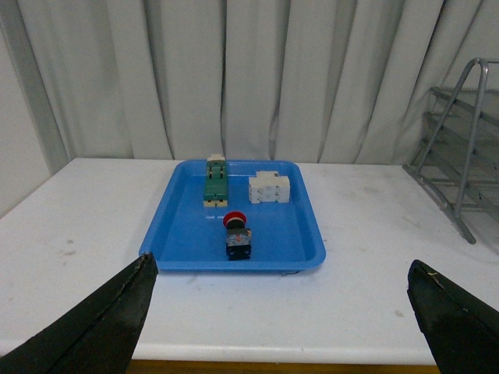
Compared with the jaws, is the button at pixel (238, 237) on the left or the right? Tell me briefly.
Answer:
The answer is left.
how far forward along the gripper's pointing direction is the button at pixel (238, 237) relative to the finger tips
(in m) Tell me briefly.
Answer:
Something like 0.292 m.
